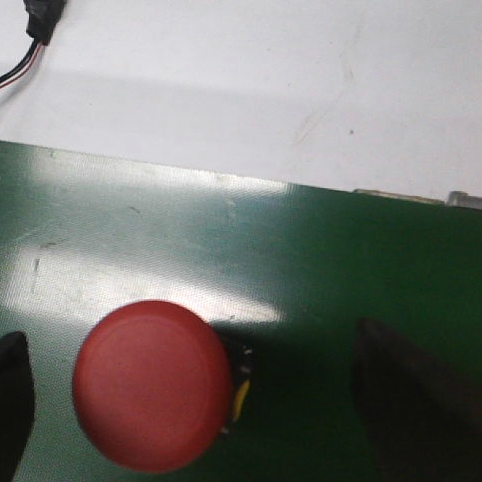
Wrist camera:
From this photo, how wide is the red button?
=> approximately 3.5 cm
